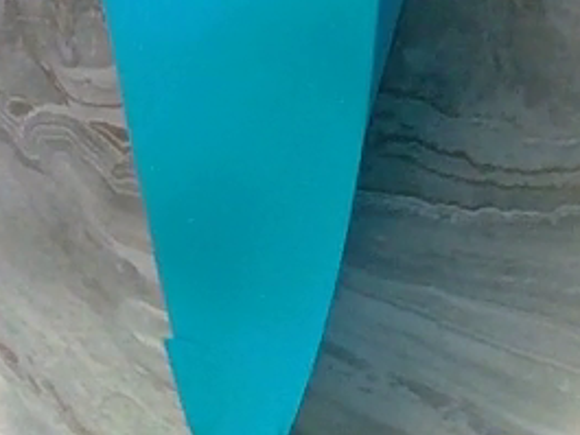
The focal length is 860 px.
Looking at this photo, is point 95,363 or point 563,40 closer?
point 563,40

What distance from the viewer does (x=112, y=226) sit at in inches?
8.96

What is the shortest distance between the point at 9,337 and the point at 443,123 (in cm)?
22.1

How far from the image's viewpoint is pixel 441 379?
0.15 m

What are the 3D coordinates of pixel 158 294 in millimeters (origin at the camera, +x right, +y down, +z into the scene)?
(-33, 19, 220)

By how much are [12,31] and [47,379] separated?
0.393 ft

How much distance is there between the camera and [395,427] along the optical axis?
167mm

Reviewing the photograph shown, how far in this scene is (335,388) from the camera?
0.582 ft

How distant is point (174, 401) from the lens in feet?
0.76

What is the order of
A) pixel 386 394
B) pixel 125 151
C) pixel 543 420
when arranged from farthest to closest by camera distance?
pixel 125 151
pixel 386 394
pixel 543 420

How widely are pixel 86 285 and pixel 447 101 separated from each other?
148 mm

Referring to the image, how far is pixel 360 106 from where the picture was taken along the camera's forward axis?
0.445ft

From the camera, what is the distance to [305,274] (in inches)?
6.41

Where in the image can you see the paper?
[250,143]

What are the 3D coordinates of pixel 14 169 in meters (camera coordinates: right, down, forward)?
(-0.084, -0.015, 0.263)

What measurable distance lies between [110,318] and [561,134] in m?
0.16

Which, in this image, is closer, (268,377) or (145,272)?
(268,377)

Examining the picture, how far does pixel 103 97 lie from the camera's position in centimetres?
21.1
